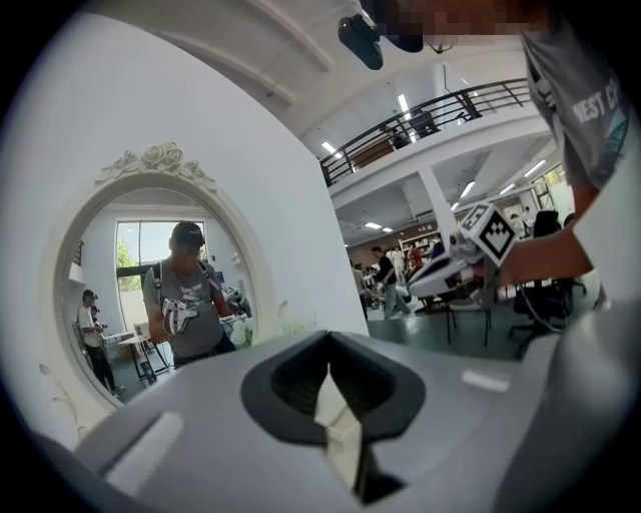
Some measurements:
What is the distance between the spot at (363, 327) and the spot at (376, 241), measured point to point, in meters?
Answer:
Approximately 5.18 m.
what is distance of the spot at (376, 241) to the camera
Answer in meters.
Answer:
I'd estimate 5.64 m.
Does the gap between the lens and the spot at (419, 183) exceed 6 m? Write 1 for yes and 0 for no.
Answer:
0
